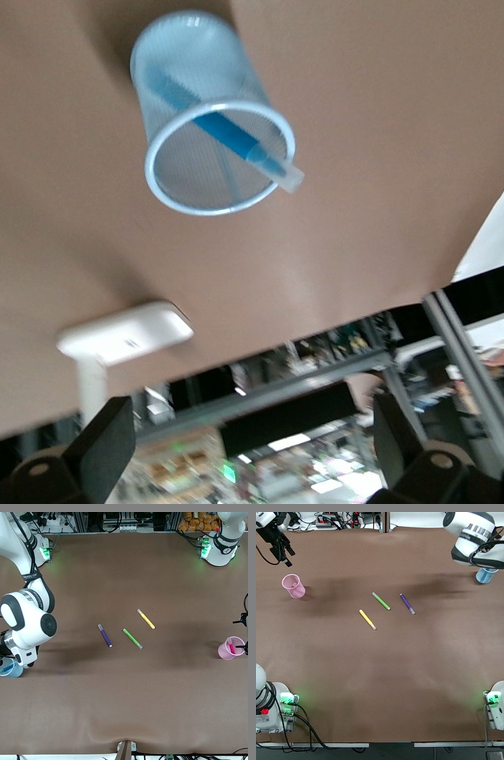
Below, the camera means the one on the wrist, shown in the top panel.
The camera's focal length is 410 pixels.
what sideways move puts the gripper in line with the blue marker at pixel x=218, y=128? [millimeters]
Roughly 27 millimeters left for the blue marker at pixel x=218, y=128.
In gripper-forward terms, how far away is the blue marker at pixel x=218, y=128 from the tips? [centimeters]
Looks like 10.1 centimeters.
